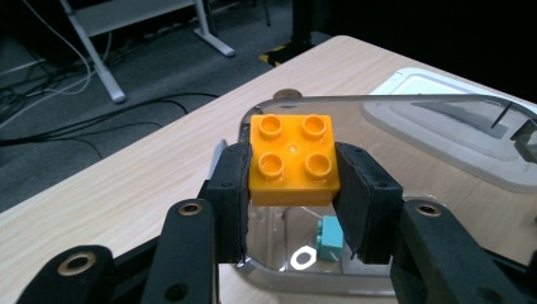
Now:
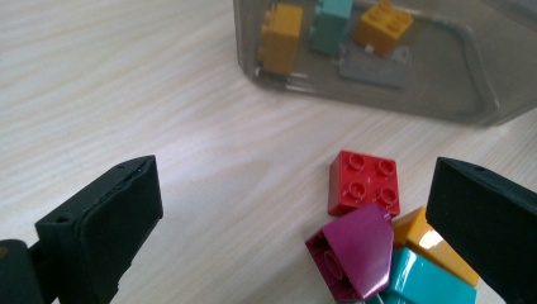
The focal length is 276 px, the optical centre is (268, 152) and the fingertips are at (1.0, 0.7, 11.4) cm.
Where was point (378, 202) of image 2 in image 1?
out of view
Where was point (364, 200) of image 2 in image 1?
out of view
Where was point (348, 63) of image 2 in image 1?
[348, 266]
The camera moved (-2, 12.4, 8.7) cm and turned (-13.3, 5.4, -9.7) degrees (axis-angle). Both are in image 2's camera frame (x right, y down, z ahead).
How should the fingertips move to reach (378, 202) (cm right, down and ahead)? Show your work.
In image 1: out of view, so can't triangulate
Depth ≈ 13.9 cm
Right of the camera = (x - centre x) * depth / focal length = (378 - 268) * 13.9 / 276 = 5.5 cm
Down from the camera = (y - centre y) * depth / focal length = (202 - 152) * 13.9 / 276 = 2.5 cm
From the fingertips = (right, down, depth) - fingertips = (5.5, 2.5, 13.9) - (1.0, 0.7, 11.4) = (4.5, 1.8, 2.5) cm
Between the fingers? no
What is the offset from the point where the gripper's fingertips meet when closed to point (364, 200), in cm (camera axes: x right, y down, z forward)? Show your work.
In image 1: out of view, so can't triangulate
Depth ≈ 13.9 cm
Right of the camera = (x - centre x) * depth / focal length = (364 - 268) * 13.9 / 276 = 4.8 cm
Down from the camera = (y - centre y) * depth / focal length = (200 - 152) * 13.9 / 276 = 2.4 cm
From the fingertips = (right, down, depth) - fingertips = (4.8, 2.4, 13.9) - (1.0, 0.7, 11.4) = (3.8, 1.7, 2.5) cm
Between the fingers? no
